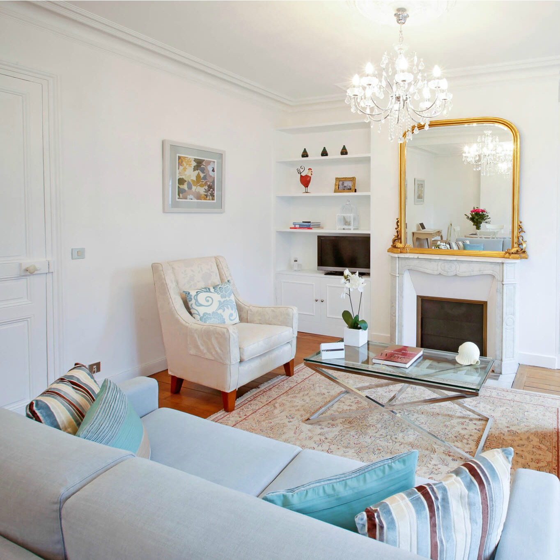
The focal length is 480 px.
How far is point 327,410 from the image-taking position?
324 cm

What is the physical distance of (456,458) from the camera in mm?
2605

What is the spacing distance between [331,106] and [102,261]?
10.1 ft

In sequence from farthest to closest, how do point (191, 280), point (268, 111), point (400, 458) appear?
point (268, 111), point (191, 280), point (400, 458)

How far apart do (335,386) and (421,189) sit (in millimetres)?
2049

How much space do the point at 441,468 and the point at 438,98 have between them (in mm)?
2151

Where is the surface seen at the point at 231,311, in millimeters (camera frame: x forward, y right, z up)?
(3766, -385, -247)

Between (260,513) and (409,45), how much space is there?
11.8 ft

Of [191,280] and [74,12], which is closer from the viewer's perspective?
[74,12]

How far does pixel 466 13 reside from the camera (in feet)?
9.77

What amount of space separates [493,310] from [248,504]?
12.4 ft

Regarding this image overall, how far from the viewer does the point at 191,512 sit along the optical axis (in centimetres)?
91

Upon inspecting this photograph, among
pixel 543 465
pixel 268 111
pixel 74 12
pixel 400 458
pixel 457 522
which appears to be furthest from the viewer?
pixel 268 111

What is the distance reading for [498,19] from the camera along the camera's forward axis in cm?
307

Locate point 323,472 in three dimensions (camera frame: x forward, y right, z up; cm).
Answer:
(169, 16, -68)

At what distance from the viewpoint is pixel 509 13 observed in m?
2.97

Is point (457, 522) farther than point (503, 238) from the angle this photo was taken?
No

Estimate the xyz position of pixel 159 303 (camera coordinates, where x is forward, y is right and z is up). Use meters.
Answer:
(3.55, -0.90, -0.18)

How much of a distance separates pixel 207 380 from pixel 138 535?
247cm

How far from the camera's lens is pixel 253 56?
381cm

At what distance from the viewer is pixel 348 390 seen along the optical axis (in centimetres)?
300

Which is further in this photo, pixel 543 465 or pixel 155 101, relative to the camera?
pixel 155 101

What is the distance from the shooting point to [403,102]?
300 centimetres
